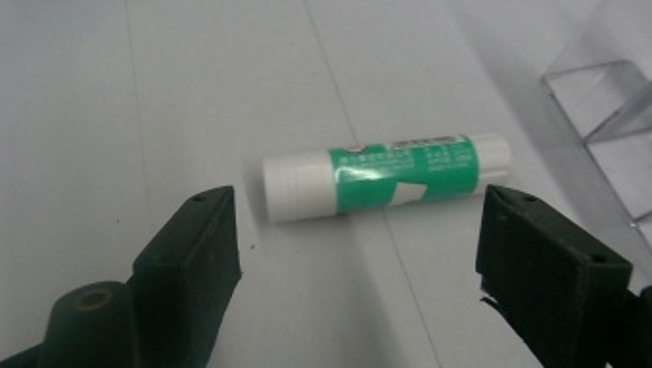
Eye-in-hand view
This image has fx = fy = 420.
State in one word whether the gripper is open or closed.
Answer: Open
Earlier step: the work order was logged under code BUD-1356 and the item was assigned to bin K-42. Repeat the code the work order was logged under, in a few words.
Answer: Code BUD-1356
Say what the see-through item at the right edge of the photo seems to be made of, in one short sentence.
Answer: It seems to be made of clear plastic.
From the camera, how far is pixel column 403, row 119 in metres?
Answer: 0.196 m
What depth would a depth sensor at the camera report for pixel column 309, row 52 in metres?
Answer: 0.211 m
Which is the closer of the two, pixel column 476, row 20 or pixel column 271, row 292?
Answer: Pixel column 271, row 292
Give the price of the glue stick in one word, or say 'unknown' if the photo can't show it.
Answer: Unknown
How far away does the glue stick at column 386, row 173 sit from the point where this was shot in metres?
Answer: 0.155 m
